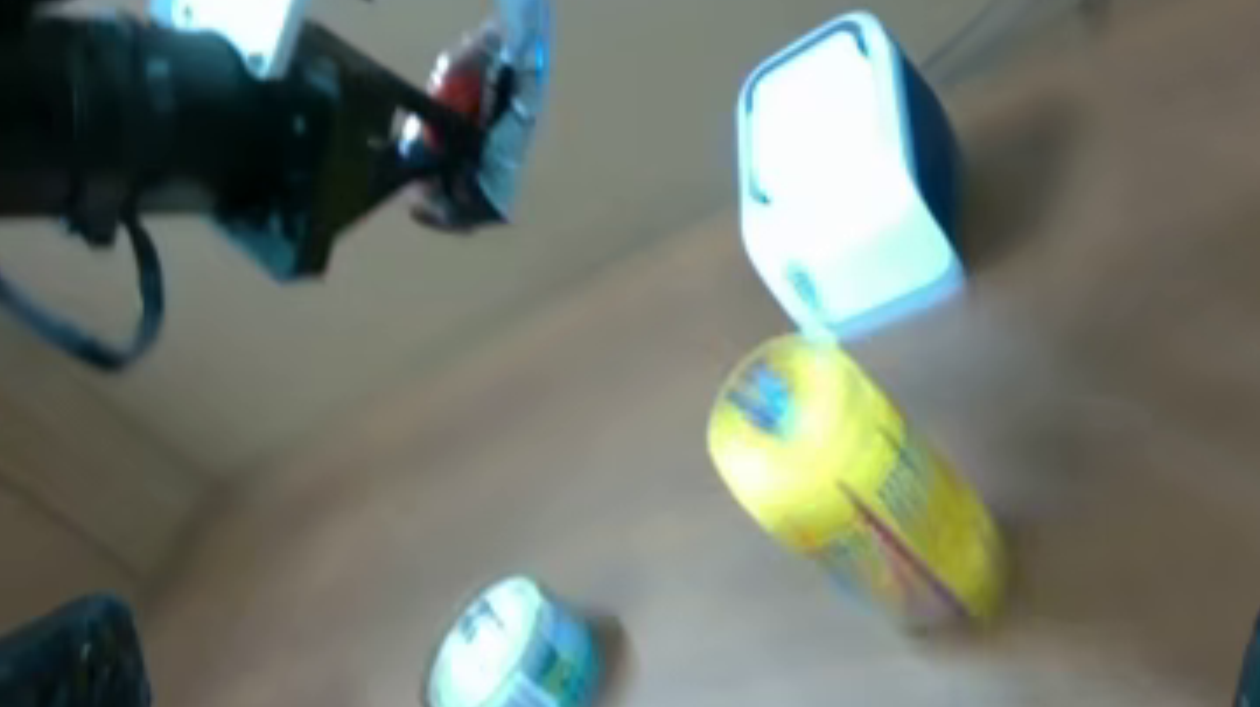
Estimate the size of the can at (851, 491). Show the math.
True size ≈ 11.1 cm
Edge pixels: (740, 369), (971, 622)
Apparent size = √((971 - 740)² + (622 - 369)²) = 343 px
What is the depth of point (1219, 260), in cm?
40.1
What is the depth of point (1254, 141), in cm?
43.2
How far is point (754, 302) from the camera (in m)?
0.612
